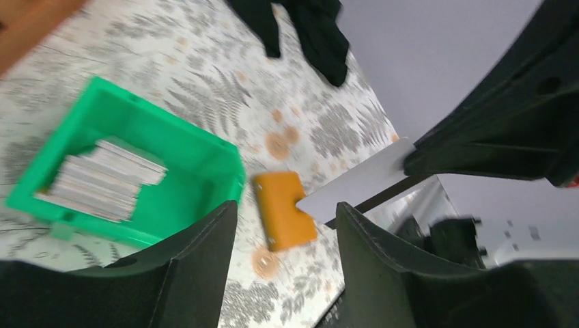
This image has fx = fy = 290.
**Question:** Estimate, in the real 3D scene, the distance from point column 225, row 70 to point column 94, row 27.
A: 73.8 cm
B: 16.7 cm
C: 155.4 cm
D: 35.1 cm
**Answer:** B

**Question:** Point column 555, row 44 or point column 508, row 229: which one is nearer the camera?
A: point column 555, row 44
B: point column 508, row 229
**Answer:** A

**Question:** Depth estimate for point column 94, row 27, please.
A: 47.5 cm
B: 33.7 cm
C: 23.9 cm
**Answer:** B

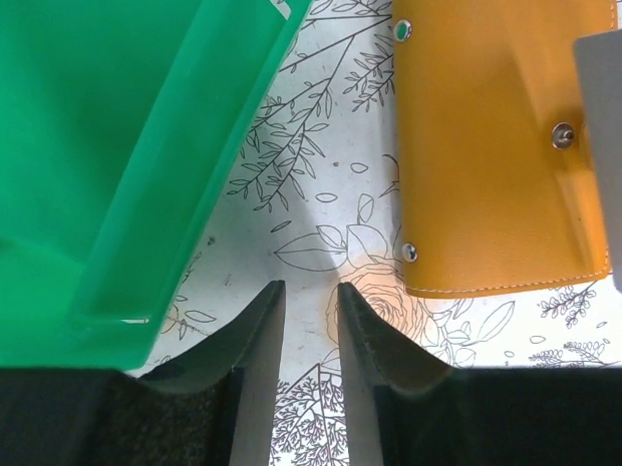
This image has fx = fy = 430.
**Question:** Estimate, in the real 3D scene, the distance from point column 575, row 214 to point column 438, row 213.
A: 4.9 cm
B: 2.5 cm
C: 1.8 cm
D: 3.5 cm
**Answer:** A

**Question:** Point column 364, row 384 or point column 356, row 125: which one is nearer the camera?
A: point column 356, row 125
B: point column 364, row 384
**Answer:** B

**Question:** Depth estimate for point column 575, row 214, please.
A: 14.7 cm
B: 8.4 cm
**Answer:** A

